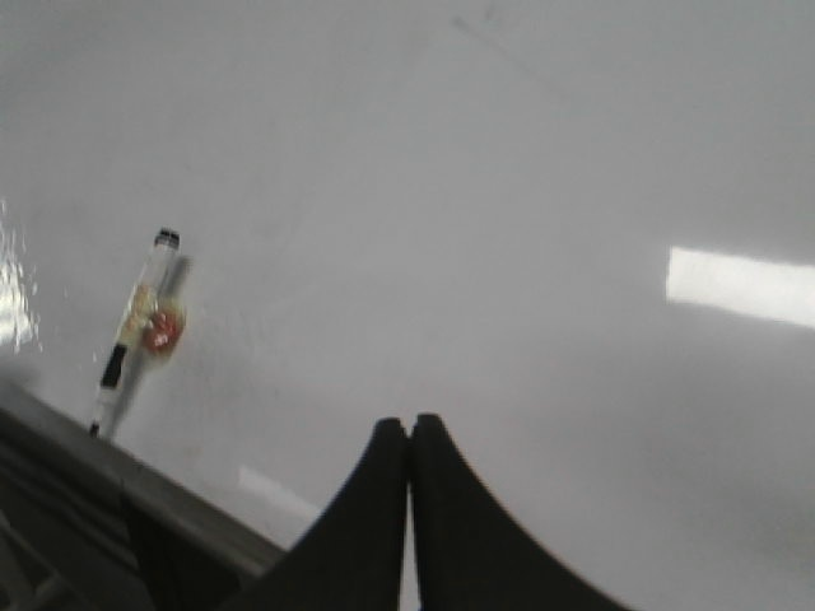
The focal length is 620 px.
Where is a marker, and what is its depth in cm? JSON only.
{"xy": [134, 329], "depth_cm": 40.0}
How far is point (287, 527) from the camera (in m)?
0.316
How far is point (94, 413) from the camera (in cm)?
39.9
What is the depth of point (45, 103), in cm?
61.4
